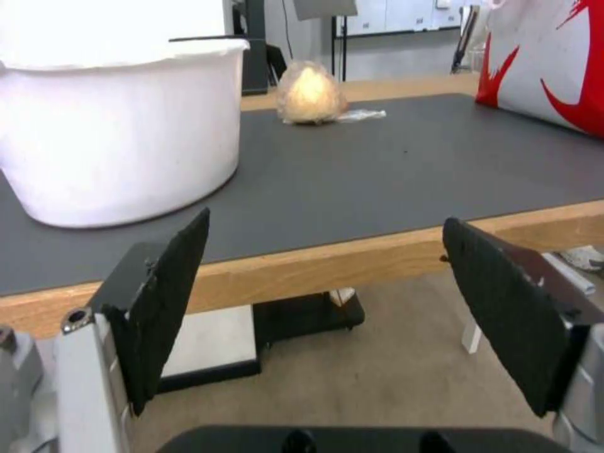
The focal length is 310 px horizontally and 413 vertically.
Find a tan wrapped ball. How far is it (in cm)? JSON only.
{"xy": [309, 95], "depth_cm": 43.4}
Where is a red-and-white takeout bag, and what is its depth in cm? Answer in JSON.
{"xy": [553, 63], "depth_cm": 35.9}
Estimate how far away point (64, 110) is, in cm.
19.9
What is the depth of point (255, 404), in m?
1.04
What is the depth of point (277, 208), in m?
0.27
